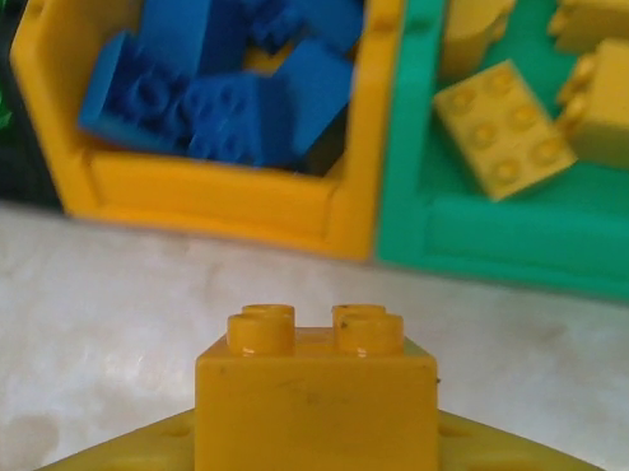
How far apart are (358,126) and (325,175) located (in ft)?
0.190

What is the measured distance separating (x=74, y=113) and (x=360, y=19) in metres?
0.114

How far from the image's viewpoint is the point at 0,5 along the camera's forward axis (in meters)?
0.239

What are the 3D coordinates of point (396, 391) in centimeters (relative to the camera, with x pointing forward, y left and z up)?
(6.3, -1.0, -2.0)

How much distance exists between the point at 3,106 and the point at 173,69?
0.329 feet

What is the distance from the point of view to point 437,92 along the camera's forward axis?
21.1 cm

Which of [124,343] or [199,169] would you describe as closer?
[199,169]

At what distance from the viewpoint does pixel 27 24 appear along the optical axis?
0.526 feet

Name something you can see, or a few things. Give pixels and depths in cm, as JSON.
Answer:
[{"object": "green bin", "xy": [531, 246], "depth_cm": 16.0}, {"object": "yellow-orange bin", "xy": [213, 195], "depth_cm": 17.8}, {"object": "yellow-orange lego", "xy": [315, 411], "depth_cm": 6.3}]

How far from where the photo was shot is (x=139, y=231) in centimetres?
22.5

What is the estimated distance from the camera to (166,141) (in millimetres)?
183

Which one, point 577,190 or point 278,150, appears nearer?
point 278,150

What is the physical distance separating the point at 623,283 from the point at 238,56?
0.560 ft

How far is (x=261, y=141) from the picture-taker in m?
0.170

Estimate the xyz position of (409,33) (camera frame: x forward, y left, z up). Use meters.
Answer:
(0.139, -0.026, 0.055)

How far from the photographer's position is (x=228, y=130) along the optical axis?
0.175 m

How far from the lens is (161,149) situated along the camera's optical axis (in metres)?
0.183
